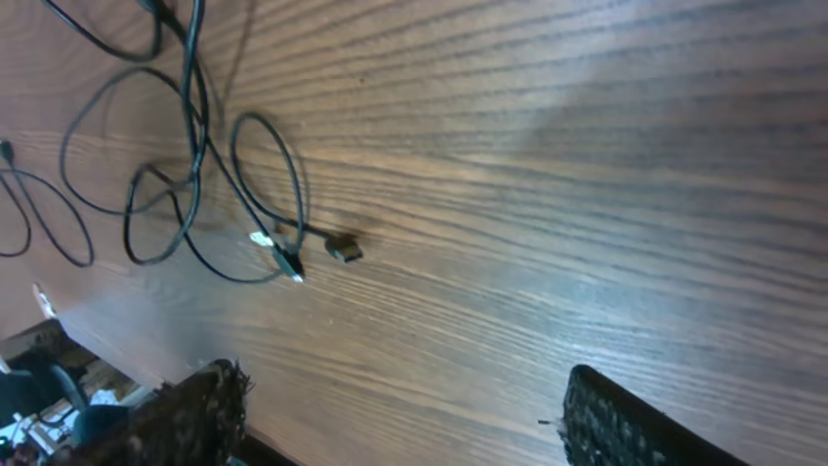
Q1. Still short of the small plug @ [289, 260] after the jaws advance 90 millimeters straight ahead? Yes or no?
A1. yes

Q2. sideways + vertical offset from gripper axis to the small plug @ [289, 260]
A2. Shift 3.4 inches to the left and 2.8 inches down.

